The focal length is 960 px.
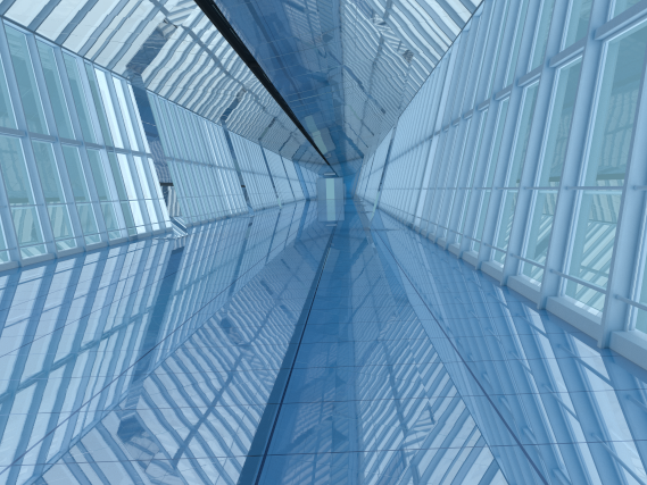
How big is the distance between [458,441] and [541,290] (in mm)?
4274

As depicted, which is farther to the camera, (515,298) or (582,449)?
(515,298)

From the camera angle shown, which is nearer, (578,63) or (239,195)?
(578,63)

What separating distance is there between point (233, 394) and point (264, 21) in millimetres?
10678

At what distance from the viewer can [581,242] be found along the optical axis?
20312 millimetres

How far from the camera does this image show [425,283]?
11.1 metres

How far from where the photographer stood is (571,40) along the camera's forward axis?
898 inches

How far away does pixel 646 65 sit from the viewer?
20.9 feet

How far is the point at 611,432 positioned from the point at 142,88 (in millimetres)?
23419

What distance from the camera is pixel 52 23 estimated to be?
717 inches

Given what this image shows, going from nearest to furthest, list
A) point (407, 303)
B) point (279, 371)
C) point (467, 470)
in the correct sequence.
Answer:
point (467, 470) → point (279, 371) → point (407, 303)

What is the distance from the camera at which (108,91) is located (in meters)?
25.0

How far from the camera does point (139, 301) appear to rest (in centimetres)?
1044

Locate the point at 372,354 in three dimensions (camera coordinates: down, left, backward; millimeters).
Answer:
(651, -306, -6613)

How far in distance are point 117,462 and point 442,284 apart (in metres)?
6.86

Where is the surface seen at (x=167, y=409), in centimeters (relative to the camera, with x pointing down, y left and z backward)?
(76, 76, -528)

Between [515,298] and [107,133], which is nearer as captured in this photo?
[515,298]

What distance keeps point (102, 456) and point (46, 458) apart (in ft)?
0.76

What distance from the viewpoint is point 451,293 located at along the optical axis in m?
9.94

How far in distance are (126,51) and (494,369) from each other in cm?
1694

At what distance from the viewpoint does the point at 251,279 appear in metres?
12.4

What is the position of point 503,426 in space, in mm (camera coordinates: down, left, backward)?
(735, -769, -4625)

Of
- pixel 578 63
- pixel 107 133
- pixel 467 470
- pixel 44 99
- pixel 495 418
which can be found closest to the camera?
pixel 467 470
